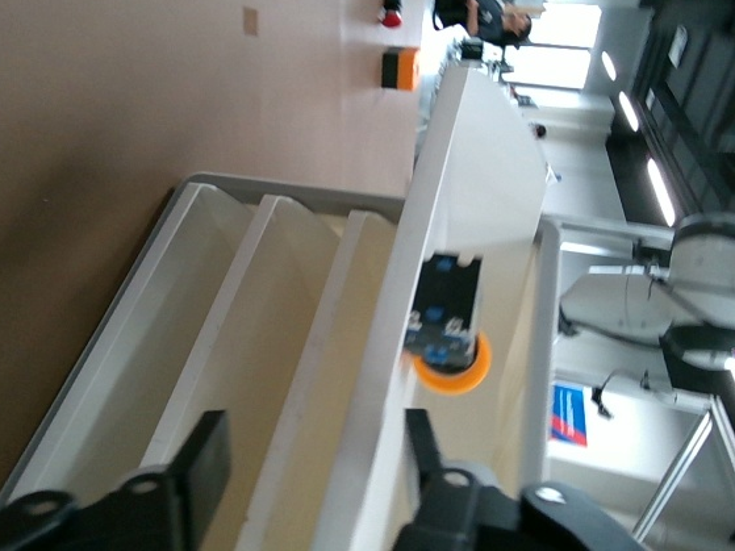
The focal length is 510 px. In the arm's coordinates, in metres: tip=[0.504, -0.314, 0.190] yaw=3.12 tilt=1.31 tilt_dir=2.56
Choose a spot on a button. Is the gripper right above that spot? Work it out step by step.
Button: pixel (443, 329)
Where the gripper would land: left of the image
Error right in the image: about 0.074 m
Error up in the image: about -0.017 m
Image right, in the arm's axes = (cos(yaw), sin(yaw)) = (cos(3.12), sin(3.12)) = (-1.000, 0.022)
Image up, in the arm's axes = (-sin(yaw), cos(yaw)) = (-0.022, -1.000)
Move = error right * image right + error up * image up = 0.074 * (-1.000, 0.022) + (-0.017) * (-0.022, -1.000) = (-0.074, 0.019) m
New position = tip + move = (0.504, -0.314) + (-0.074, 0.019) = (0.430, -0.295) m
Distance to move = sqrt((-0.074)^2 + 0.019^2) = 0.076 m
Lined up (within 0.02 m)? 0.076 >= 0.02, so no
